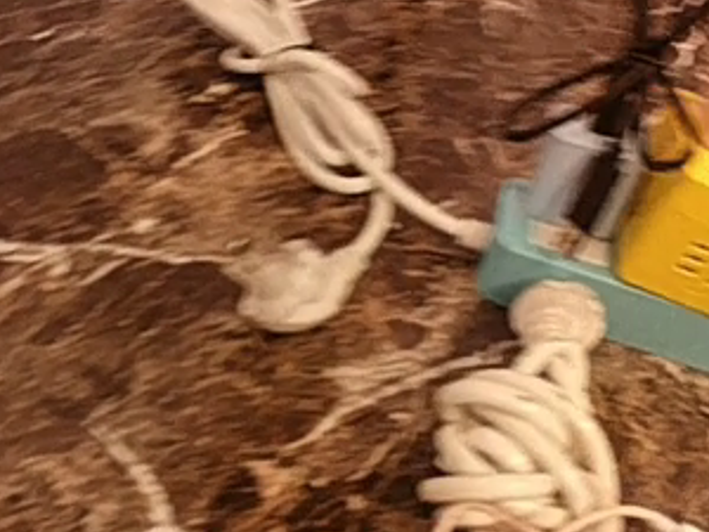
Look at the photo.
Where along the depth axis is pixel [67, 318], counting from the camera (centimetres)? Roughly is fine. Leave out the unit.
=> 29
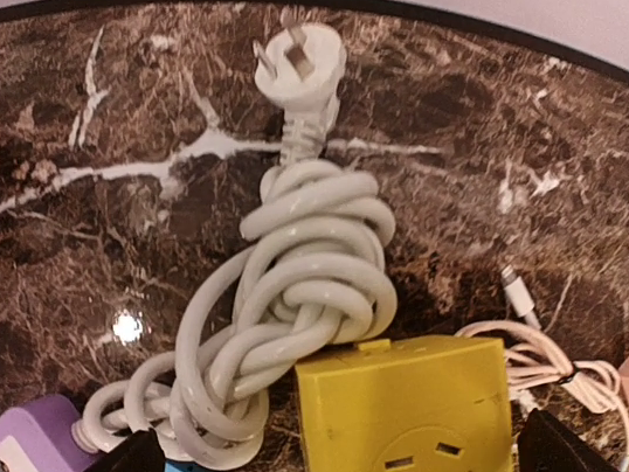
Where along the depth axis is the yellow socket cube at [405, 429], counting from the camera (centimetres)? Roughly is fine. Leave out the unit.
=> 9
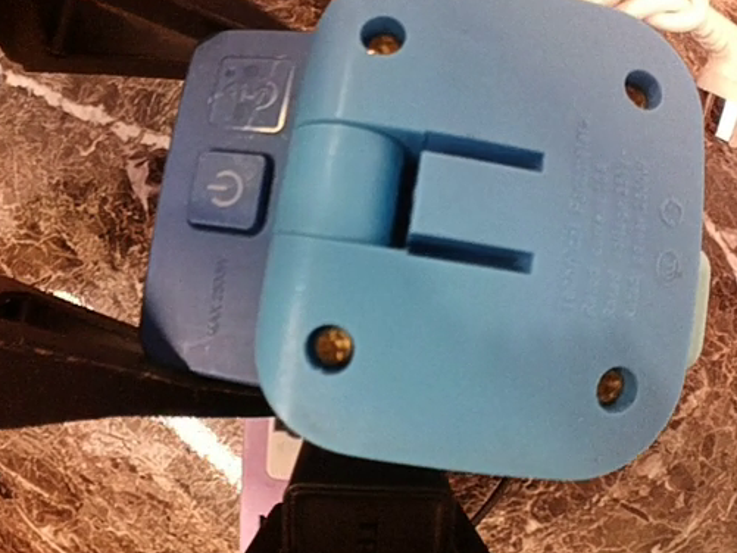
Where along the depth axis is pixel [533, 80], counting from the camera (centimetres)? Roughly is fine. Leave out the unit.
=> 6
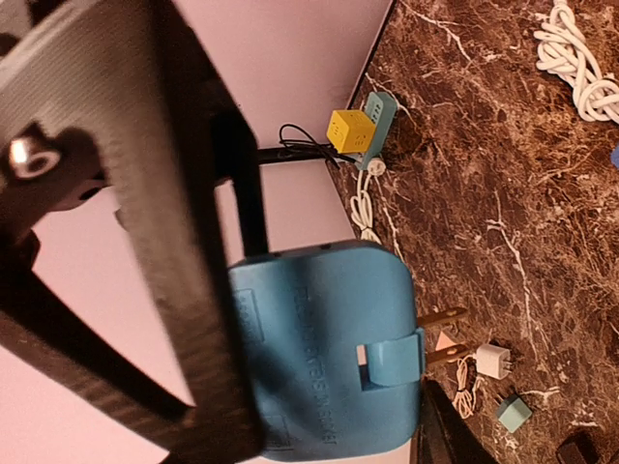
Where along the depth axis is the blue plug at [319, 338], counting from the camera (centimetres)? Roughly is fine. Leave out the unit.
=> 8
